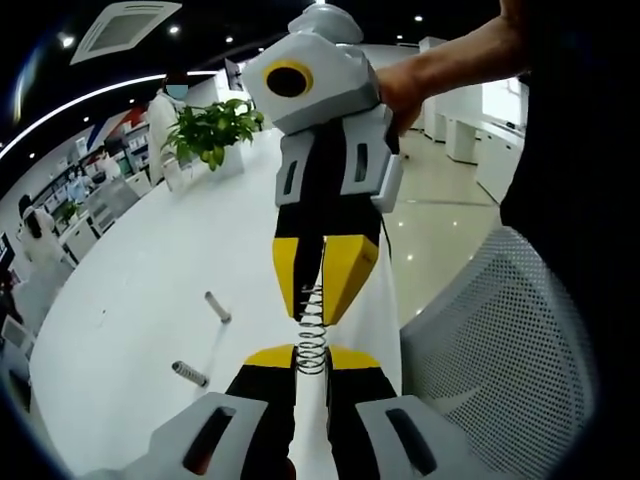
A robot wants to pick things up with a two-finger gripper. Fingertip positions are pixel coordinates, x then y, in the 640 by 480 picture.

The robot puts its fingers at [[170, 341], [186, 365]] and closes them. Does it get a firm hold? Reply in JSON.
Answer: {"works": false, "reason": "misses"}

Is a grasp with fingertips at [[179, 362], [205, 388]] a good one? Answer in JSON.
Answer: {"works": true}

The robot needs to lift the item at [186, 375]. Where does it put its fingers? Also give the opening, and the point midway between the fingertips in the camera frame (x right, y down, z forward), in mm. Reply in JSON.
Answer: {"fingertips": [[189, 390], [193, 359]], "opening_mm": 41, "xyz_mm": [-140, 143, 180]}

